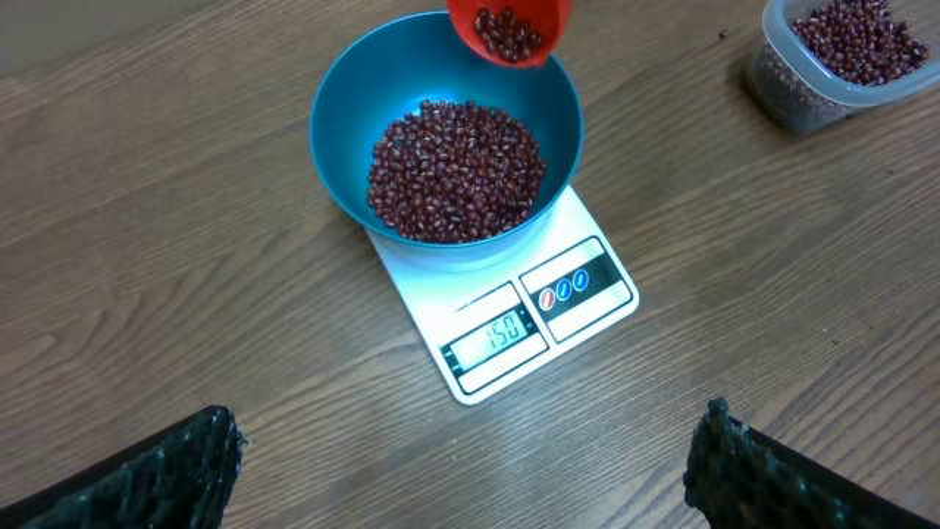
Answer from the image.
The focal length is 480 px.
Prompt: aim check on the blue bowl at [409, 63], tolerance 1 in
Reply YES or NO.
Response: NO

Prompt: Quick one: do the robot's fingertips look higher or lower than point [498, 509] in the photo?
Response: higher

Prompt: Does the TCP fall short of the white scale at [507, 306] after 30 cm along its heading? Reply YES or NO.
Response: NO

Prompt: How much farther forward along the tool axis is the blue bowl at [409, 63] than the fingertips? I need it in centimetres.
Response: about 29.8 cm

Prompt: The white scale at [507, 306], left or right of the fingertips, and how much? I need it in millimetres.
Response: right by 25 mm

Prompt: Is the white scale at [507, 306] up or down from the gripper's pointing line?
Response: down

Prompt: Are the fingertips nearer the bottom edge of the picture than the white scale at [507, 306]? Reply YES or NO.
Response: YES

